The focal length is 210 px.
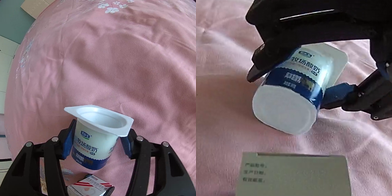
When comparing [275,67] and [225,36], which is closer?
[275,67]

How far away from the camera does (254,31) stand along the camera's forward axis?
28.2 centimetres

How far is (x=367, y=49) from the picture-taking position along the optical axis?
1.191 feet

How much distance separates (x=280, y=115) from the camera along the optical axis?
14.5 cm

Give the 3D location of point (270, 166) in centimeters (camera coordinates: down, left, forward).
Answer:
(2.5, 0.9, 7.5)

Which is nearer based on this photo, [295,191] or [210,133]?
[295,191]

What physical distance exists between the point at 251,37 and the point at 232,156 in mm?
183

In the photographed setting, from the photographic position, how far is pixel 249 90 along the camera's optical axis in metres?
0.180

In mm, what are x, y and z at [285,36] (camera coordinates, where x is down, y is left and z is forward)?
(-37, 5, 121)

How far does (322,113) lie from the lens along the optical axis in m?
0.188

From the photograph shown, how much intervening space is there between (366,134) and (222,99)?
132mm

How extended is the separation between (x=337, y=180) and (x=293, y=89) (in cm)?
7.3

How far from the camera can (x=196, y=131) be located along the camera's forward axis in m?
0.132

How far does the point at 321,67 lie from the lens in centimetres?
15.3

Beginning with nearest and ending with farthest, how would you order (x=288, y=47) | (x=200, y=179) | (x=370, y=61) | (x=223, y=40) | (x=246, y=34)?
(x=200, y=179)
(x=288, y=47)
(x=223, y=40)
(x=246, y=34)
(x=370, y=61)

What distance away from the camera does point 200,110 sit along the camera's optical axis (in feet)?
0.482

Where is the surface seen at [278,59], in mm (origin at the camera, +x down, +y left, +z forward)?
(-25, 10, 134)

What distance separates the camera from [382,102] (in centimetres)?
15.5

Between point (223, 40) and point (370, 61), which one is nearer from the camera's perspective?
point (223, 40)

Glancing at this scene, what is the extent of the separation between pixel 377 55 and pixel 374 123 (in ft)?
0.449

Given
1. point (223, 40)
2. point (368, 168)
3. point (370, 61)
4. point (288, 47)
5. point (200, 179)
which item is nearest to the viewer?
point (200, 179)

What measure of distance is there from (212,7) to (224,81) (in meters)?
0.218

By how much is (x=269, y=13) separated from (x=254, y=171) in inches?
3.15
